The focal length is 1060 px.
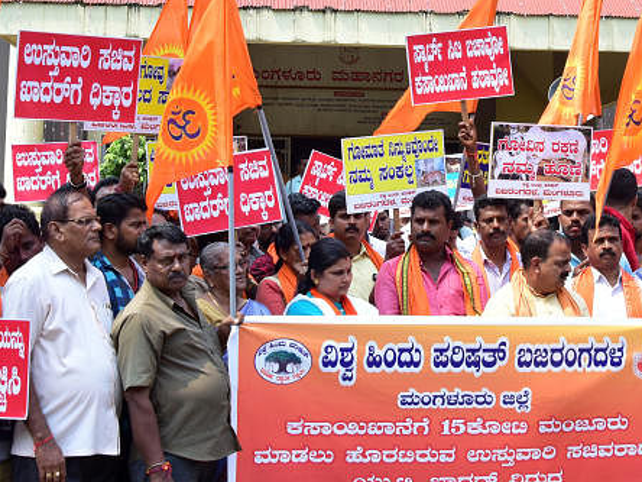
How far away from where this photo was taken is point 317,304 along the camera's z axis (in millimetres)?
5315

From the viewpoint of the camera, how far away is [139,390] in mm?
4703

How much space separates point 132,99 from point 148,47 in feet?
2.23

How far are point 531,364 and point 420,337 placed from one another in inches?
22.4

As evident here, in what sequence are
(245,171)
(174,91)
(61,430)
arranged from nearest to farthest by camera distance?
(61,430), (174,91), (245,171)

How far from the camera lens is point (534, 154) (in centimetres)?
714

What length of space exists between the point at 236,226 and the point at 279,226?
0.38 m

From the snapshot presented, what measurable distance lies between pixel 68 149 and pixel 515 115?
1215 centimetres

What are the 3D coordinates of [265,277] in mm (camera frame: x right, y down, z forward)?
(-326, 216, 6503)

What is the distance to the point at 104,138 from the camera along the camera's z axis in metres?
14.4

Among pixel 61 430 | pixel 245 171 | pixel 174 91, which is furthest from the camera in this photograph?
pixel 245 171

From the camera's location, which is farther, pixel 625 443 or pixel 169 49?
pixel 169 49

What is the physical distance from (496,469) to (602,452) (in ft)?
1.79

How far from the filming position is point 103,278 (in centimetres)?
514

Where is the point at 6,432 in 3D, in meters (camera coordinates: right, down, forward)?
(-1.35, 0.82, 4.81)

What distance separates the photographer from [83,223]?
4.87m

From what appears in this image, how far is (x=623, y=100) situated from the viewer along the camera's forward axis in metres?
6.26

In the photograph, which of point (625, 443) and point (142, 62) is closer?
point (625, 443)

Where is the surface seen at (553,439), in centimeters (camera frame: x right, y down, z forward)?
(114, 97, 515)

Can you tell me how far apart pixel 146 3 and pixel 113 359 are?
9882 millimetres

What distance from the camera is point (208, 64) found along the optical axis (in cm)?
558

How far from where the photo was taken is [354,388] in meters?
5.08

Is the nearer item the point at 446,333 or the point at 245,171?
the point at 446,333
